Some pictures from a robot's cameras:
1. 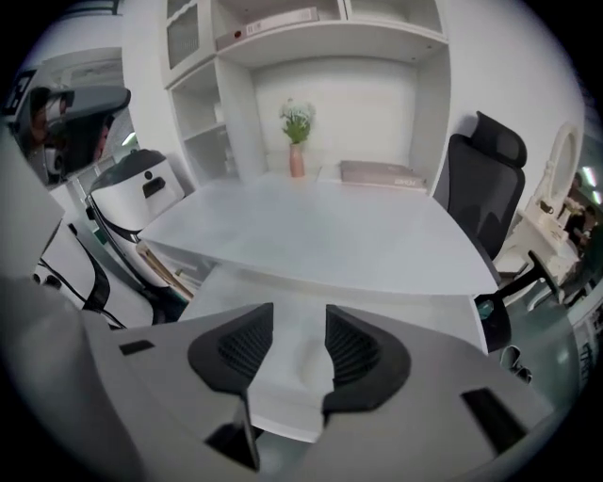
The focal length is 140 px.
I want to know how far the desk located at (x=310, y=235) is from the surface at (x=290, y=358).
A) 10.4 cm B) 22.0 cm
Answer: B
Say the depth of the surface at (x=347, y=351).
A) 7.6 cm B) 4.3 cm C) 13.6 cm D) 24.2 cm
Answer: A
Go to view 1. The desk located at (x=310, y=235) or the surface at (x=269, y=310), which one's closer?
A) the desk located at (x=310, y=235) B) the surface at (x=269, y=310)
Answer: B
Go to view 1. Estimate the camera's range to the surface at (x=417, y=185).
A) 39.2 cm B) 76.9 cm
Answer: A
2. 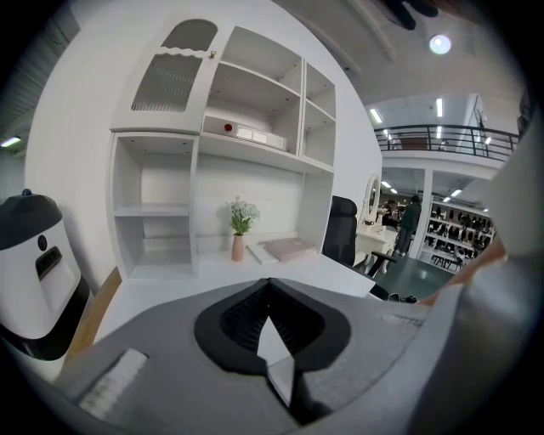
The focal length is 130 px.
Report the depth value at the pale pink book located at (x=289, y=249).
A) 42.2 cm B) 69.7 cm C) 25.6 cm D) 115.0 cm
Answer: B
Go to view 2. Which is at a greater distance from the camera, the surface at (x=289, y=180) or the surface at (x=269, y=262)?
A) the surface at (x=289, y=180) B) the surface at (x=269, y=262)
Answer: A
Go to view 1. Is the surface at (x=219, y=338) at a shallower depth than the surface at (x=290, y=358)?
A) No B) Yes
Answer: B
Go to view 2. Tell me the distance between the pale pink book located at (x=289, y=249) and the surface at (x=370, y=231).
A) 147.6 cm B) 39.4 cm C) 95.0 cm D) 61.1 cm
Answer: A
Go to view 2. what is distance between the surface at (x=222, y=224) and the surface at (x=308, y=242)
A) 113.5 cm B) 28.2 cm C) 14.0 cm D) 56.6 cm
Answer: D
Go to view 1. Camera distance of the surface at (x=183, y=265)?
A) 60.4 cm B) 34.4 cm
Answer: B
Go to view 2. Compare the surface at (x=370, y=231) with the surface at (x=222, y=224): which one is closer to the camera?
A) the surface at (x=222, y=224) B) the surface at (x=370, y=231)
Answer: A
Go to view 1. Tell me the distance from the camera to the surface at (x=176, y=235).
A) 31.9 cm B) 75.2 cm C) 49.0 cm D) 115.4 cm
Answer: A
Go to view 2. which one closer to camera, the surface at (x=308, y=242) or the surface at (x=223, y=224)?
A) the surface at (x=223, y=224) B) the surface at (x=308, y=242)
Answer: A
